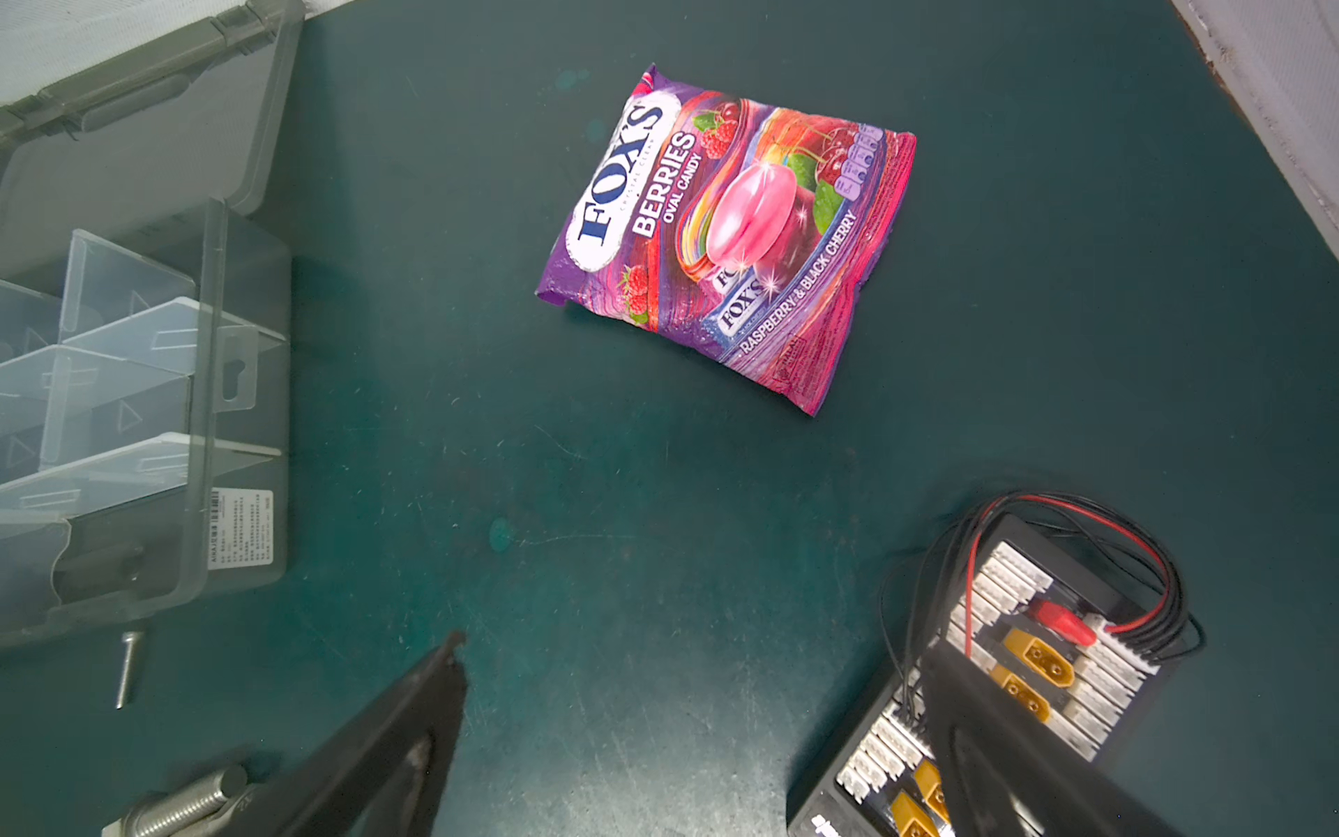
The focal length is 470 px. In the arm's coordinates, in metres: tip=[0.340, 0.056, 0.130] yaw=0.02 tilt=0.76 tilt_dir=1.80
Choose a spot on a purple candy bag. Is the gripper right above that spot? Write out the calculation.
Purple candy bag: pixel (724, 232)
Spot straight below the gripper: (738, 606)
Error right in the image ≈ 0.002 m
Error up in the image ≈ 0.151 m
Image right, in the arm's axes = (cos(yaw), sin(yaw)) = (cos(0.02), sin(0.02)) = (1.000, 0.020)
Image up, in the arm's axes = (-sin(yaw), cos(yaw)) = (-0.020, 1.000)
Move = error right × image right + error up × image up = 0.002 × (1.000, 0.020) + 0.151 × (-0.020, 1.000) = (-0.001, 0.151) m
Target = tip + move = (0.340, 0.056) + (-0.001, 0.151) = (0.339, 0.207) m
Distance to move = √((-0.001)² + 0.151²) = 0.151 m
Lined up (within 0.02 m)? 0.151 ≥ 0.02, so no
